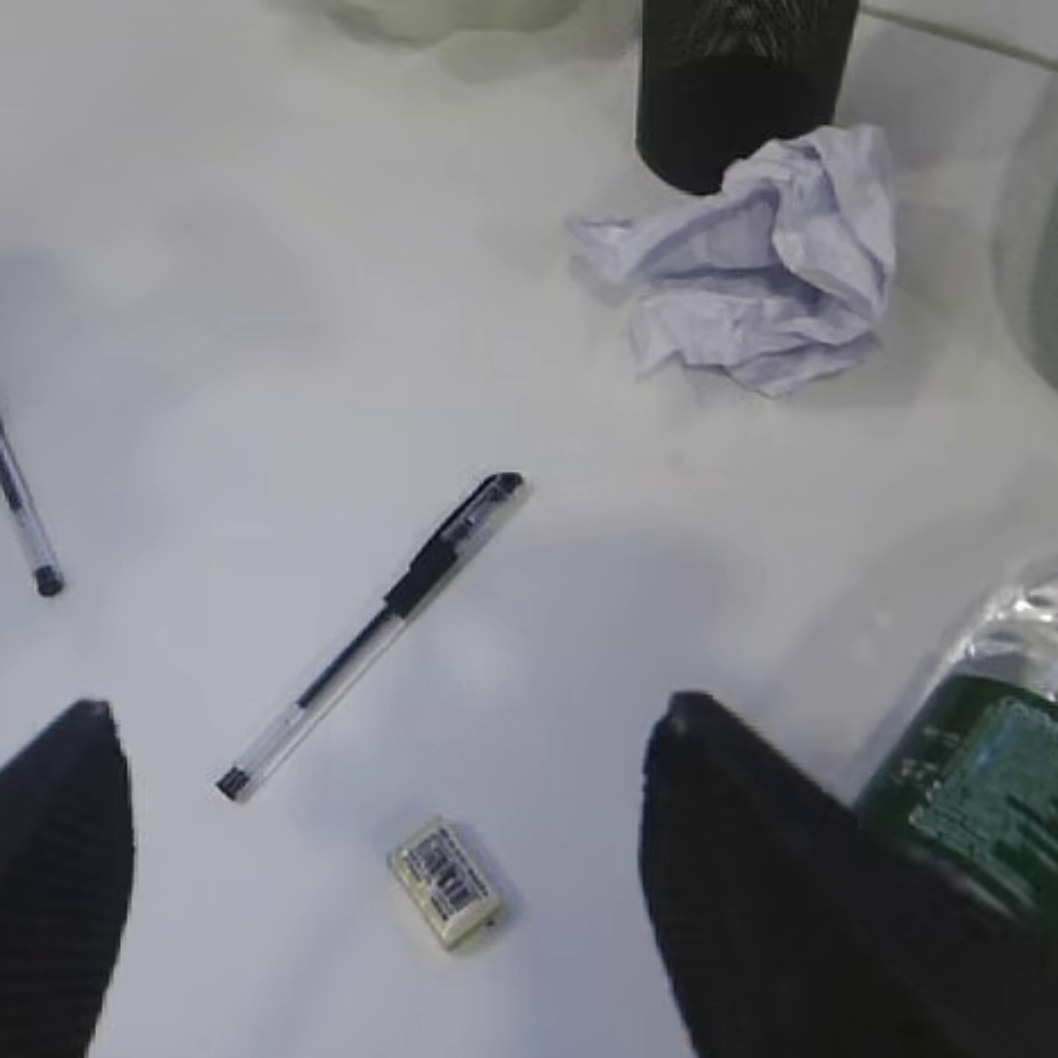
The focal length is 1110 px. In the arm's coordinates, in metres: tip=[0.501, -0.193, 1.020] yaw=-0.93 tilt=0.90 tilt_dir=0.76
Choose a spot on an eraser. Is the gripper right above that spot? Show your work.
Eraser: pixel (443, 882)
Where the gripper would land: (479, 932)
Gap right in the picture ≈ -0.009 m
Gap up in the picture ≈ 0.014 m
Picture right, in the arm's axes = (cos(yaw), sin(yaw)) = (cos(-0.93), sin(-0.93)) = (0.598, -0.802)
Picture up, in the arm's axes = (-sin(yaw), cos(yaw)) = (0.802, 0.598)
Move = gap right × picture right + gap up × picture up = -0.009 × (0.598, -0.802) + 0.014 × (0.802, 0.598) = (0.006, 0.016) m
Goal = tip + move = (0.501, -0.193) + (0.006, 0.016) = (0.507, -0.177) m
Distance to move = √(0.006² + 0.016²) = 0.017 m
Lined up (within 0.02 m)? 0.017 < 0.02, so yes
